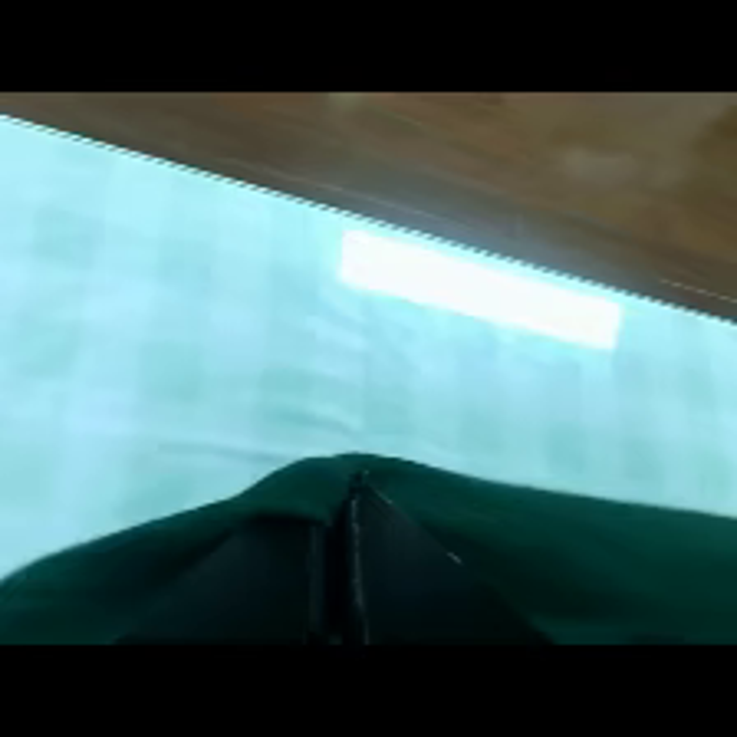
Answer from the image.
Q: How long would a straight line from the spot at pixel (718, 465) to the spot at pixel (458, 452) be, in mm?
A: 257 mm
Q: what is distance between the spot at pixel (120, 241) and the spot at pixel (80, 192)
[mm]
A: 41 mm
Q: Depth to the spot at pixel (27, 251), please. [mm]
A: 478 mm
Q: I want to know how far the spot at pixel (396, 370) is from the camera. [mm]
A: 561 mm
Q: How far does the camera sit from the spot at pixel (458, 452), in mm?
A: 559 mm
Q: Is the spot at pixel (718, 465) or is the spot at pixel (120, 241) the farther one from the camera?
A: the spot at pixel (718, 465)
Q: What depth does the camera see the spot at pixel (80, 192) at, in mm?
A: 506 mm
Q: Is the spot at pixel (383, 426) at less than 800 mm from the camera?
A: yes
